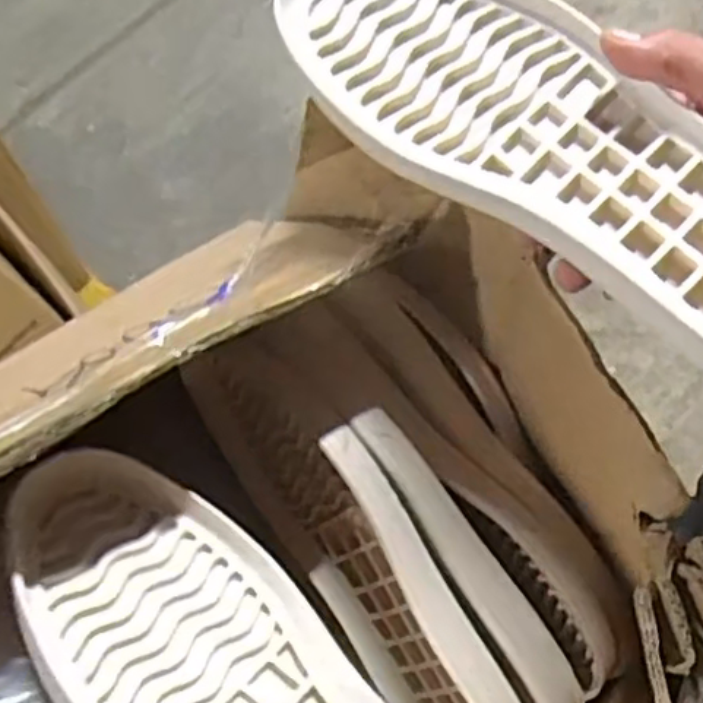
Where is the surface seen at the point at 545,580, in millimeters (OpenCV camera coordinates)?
(111, 131, 479)

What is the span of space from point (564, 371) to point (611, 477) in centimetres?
5.9

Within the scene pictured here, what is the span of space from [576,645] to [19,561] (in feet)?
0.97

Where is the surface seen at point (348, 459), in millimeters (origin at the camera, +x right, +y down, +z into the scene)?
(0, 57, 455)

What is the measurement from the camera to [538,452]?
1.660 feet

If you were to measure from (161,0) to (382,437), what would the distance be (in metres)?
1.52

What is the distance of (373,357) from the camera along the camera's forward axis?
509 mm

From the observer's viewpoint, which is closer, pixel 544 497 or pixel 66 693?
pixel 66 693

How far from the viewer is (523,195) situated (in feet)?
1.20

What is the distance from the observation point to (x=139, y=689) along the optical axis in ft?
1.17

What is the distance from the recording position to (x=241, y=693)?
365 millimetres

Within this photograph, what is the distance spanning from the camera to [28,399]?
0.40m

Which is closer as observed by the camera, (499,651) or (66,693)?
(66,693)

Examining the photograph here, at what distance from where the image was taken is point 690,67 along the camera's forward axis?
0.34m

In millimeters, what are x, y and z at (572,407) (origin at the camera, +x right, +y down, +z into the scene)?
(117, 30, 450)

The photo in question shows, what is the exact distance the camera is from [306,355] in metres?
0.49

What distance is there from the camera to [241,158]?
5.106ft

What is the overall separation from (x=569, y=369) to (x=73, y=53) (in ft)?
4.92

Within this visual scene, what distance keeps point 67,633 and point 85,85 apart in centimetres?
147.1
